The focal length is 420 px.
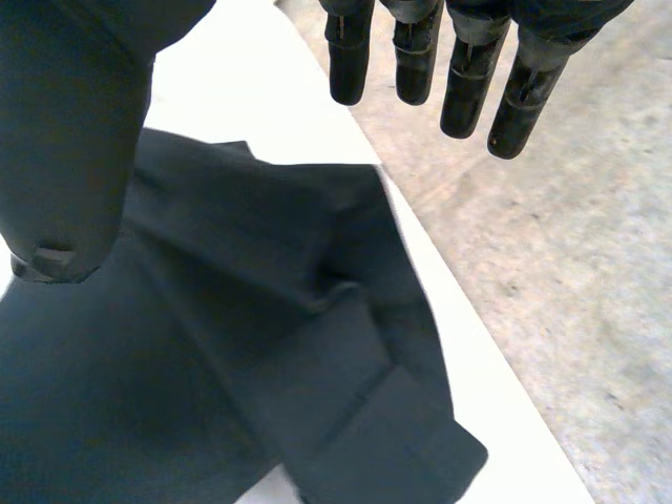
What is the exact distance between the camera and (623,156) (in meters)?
0.56

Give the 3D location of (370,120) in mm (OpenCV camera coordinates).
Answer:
(74, -250, 805)

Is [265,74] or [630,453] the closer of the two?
[630,453]

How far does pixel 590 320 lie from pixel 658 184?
207mm

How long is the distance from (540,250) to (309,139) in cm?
40.6

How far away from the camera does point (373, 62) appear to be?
791 millimetres

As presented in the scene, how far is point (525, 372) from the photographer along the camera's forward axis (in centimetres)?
66.2

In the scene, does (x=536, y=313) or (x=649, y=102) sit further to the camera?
(x=536, y=313)

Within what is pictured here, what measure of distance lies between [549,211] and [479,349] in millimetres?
236

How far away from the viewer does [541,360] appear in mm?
647

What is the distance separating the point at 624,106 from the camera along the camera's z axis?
56.0 cm

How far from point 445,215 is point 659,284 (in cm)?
31.7

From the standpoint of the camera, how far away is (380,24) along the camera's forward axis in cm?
77.7

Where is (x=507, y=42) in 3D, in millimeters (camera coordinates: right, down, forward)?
(276, -325, 646)

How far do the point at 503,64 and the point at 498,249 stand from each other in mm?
294

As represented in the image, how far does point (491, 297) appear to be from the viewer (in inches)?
27.07

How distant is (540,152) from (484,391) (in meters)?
0.36

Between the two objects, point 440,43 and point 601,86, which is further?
point 440,43

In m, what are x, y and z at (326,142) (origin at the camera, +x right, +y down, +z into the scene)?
(-0.011, -0.181, 0.706)

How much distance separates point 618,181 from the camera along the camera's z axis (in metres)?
0.57

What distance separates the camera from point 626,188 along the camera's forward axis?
0.56 m
